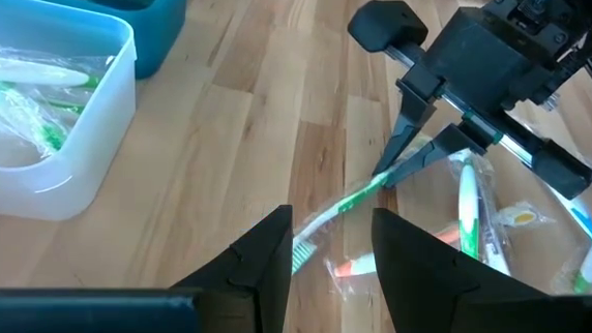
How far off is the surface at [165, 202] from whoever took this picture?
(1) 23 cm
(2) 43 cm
1
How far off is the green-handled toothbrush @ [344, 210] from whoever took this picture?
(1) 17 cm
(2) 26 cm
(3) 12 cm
2
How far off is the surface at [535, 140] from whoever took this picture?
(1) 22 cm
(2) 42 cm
1
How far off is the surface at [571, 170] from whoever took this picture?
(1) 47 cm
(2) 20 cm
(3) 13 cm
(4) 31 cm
2
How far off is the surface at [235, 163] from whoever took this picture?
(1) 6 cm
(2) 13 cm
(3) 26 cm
3
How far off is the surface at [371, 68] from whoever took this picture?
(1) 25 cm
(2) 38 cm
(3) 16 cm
2
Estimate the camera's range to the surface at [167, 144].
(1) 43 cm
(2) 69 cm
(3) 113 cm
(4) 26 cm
4
